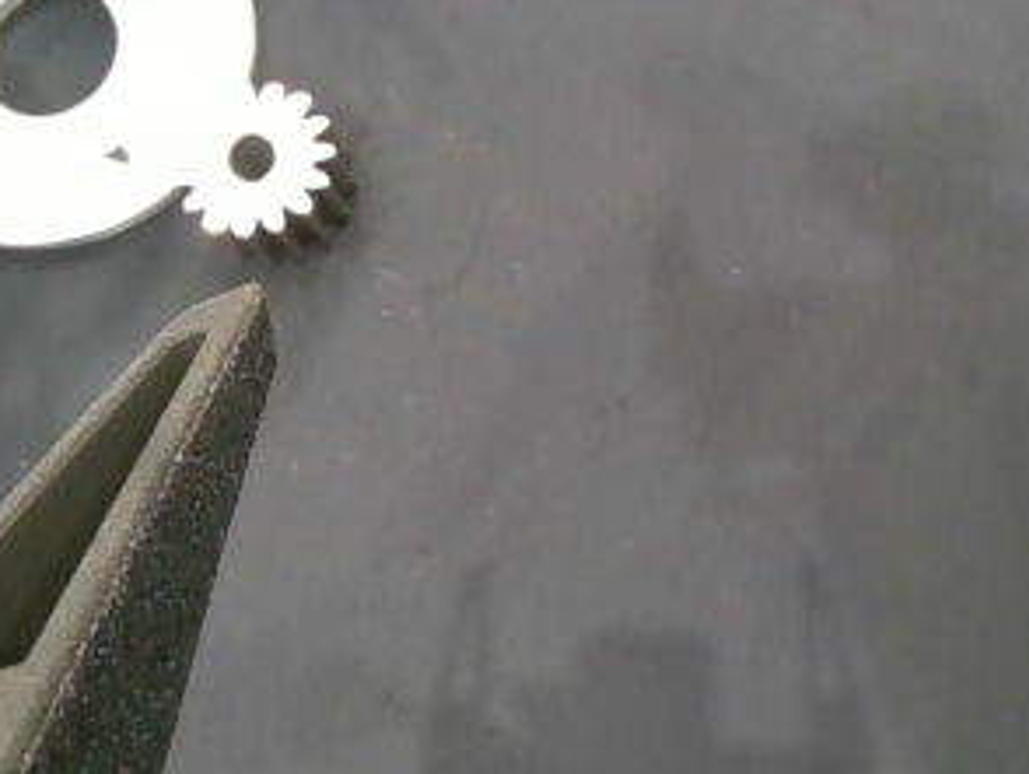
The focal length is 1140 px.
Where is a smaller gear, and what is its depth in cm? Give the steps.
Location: (271, 194)
Edges: (249, 242), (316, 115)
Size in the image = √((316 − 249)² + (242 − 115)²) = 144 px
Real size ≈ 4.5 cm
Depth = focal length × real size ÷ size in the image = 1140 × 4.5 ÷ 144 = 35.6 cm
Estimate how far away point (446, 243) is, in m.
0.376
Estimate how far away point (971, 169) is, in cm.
37.5
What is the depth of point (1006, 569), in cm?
34.9
